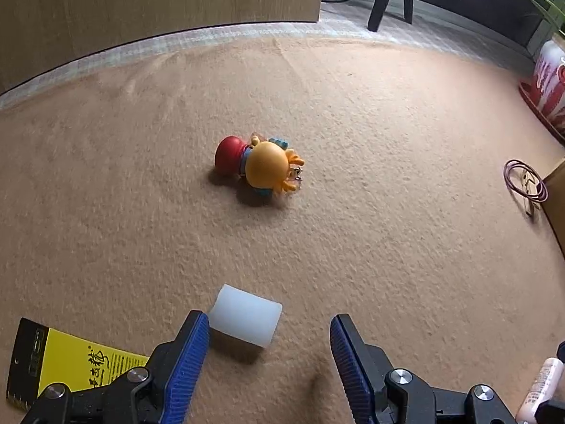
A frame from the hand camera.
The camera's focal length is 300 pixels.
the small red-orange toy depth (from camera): 16.1 centimetres
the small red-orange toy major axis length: 5.2 centimetres
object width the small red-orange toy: 2.9 centimetres
